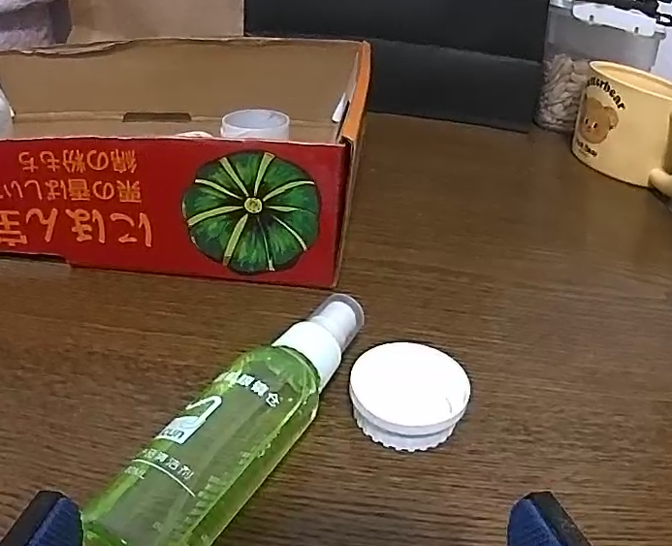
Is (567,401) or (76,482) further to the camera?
(567,401)

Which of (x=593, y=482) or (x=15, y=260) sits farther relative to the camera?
(x=15, y=260)

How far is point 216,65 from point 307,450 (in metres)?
0.331

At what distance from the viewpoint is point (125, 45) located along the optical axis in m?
0.420

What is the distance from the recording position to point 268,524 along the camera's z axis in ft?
0.533

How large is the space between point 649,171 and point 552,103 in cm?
11.8

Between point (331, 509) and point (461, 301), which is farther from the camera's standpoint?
point (461, 301)

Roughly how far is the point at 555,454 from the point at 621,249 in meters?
0.178

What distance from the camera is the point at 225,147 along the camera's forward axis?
0.229m

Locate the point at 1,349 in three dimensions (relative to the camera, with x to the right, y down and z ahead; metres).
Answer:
(-0.138, 0.029, 0.217)

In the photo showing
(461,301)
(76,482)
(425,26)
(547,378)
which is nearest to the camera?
(76,482)

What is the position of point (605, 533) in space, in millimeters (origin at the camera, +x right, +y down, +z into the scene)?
(88, 81, 164)

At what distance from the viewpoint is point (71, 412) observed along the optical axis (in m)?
0.192

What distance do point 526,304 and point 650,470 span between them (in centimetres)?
10.3

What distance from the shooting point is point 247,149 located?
229 millimetres

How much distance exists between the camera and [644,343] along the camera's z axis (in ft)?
0.818

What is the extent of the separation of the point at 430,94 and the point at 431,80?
1.2cm

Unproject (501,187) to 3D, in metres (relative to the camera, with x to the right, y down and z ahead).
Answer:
(0.109, -0.057, 0.380)

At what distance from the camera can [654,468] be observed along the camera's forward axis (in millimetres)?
187

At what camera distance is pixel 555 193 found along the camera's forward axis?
15.02 inches

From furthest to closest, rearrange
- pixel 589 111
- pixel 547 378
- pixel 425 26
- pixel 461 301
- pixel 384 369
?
pixel 425 26 > pixel 589 111 > pixel 461 301 > pixel 547 378 > pixel 384 369

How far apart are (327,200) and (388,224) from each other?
8.9 cm

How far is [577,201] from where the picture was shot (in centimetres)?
37.4
